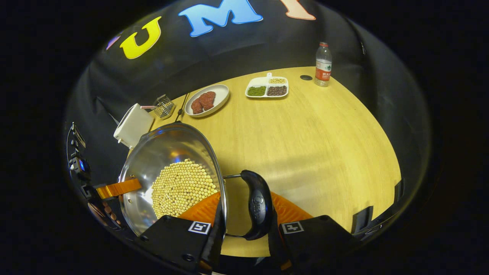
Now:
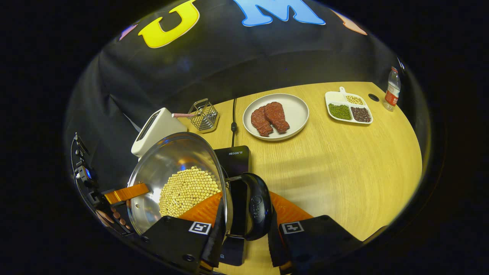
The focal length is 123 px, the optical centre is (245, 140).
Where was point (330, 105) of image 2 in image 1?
[250, 88]
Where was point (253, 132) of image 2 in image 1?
[190, 113]
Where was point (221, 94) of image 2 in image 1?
[176, 90]
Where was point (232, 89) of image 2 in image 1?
[184, 85]
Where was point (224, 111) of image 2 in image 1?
[179, 103]
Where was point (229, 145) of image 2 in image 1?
hidden
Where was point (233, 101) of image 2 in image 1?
[186, 94]
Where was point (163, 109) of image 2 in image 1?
[136, 104]
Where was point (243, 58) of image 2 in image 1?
[191, 61]
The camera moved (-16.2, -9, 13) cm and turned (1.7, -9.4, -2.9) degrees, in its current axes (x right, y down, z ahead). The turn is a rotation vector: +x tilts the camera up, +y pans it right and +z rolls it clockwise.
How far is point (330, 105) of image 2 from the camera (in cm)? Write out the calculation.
Match in image 1: (250, 88)
Lens distortion: too large to triangulate
Depth ≈ 30.5 cm
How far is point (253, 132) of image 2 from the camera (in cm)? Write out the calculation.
Match in image 1: (190, 113)
Lens distortion: too large to triangulate
Depth ≈ 35.4 cm
